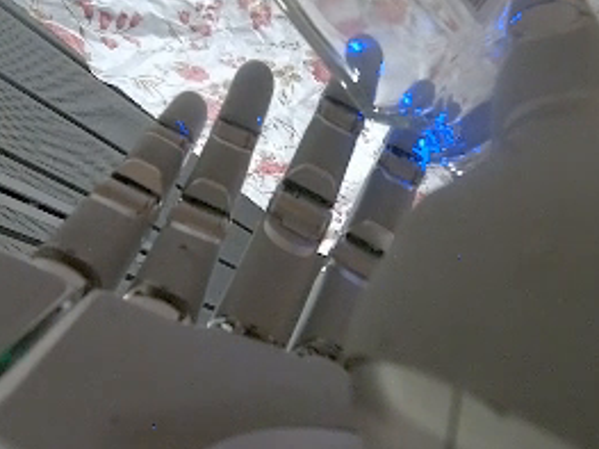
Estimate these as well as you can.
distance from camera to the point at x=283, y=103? about 0.8 metres
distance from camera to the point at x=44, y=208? about 1.5 metres
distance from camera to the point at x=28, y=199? about 1.5 metres
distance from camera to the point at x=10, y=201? about 1.4 metres
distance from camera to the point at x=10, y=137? about 1.4 metres
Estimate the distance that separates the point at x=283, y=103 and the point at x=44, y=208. about 1.0 metres
